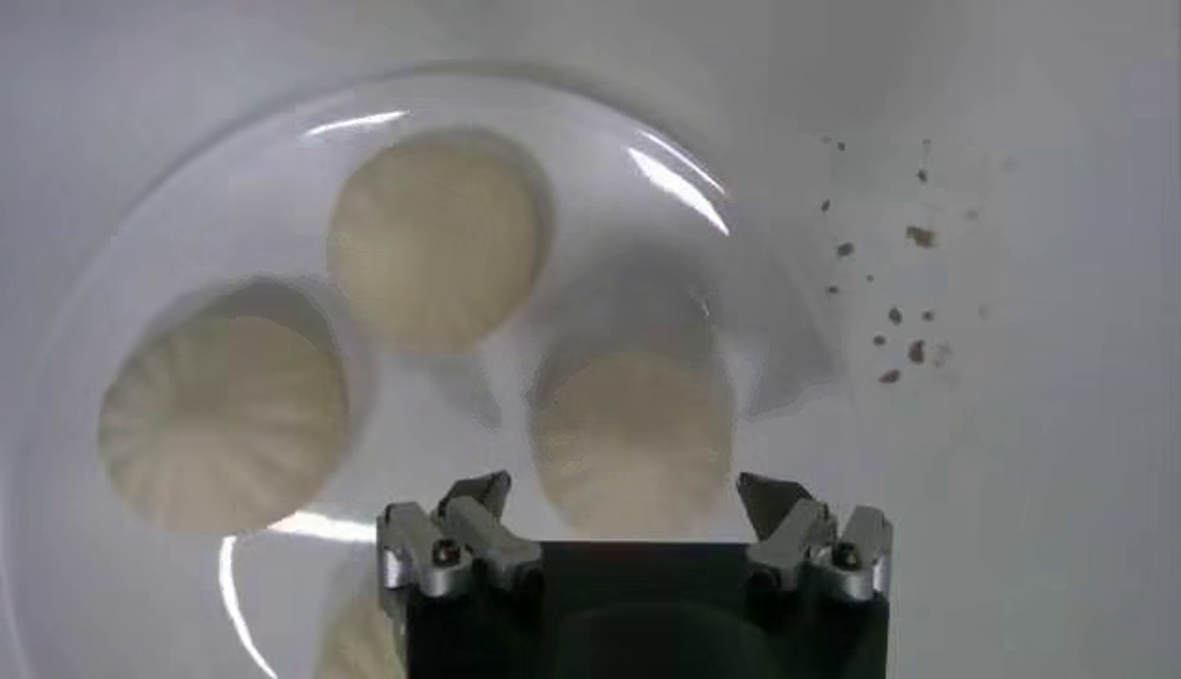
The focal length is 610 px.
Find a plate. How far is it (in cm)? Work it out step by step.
Position in the image: (141, 602)
Edges: (23, 480), (769, 242)
Span in pixels = sqrt((769 - 23)^2 + (480 - 242)^2) = 783 px
Physical span: about 29.8 cm
Depth = focal length * physical span / span in pixels = 610 * 29.8 / 783 = 23.2 cm
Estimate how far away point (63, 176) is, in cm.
24.3
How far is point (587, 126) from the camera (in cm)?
24.4
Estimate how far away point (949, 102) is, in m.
0.292
